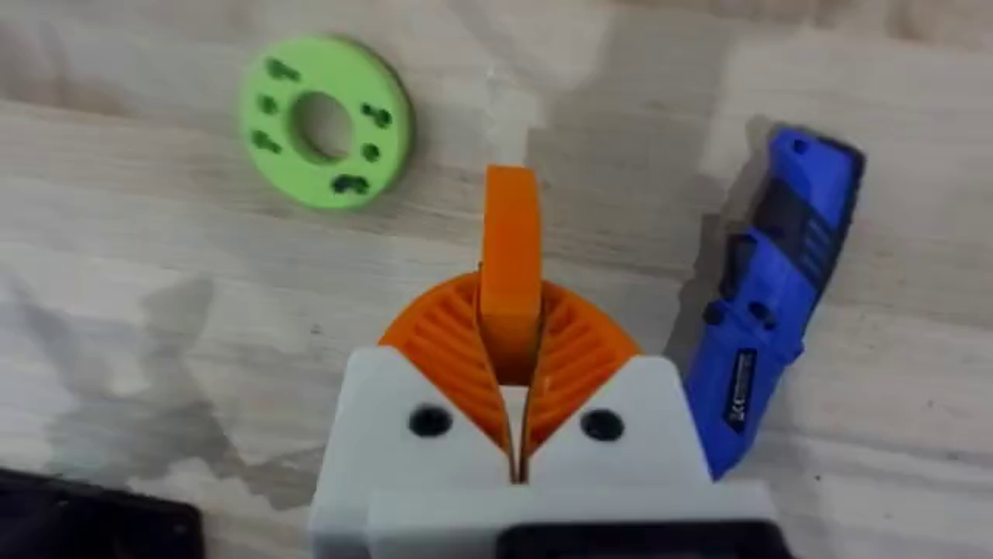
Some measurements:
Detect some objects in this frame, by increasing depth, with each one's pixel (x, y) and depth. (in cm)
1. blue utility knife: [776, 274]; 28.9 cm
2. green plastic ring: [376, 101]; 29.1 cm

